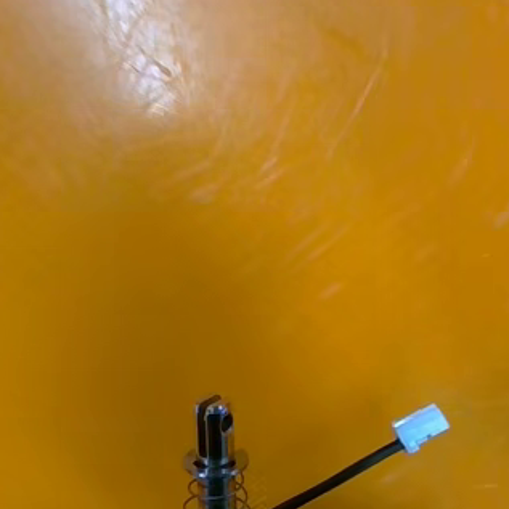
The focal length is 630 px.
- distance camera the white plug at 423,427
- Approximately 13.1 centimetres
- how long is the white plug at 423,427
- Approximately 1.0 centimetres
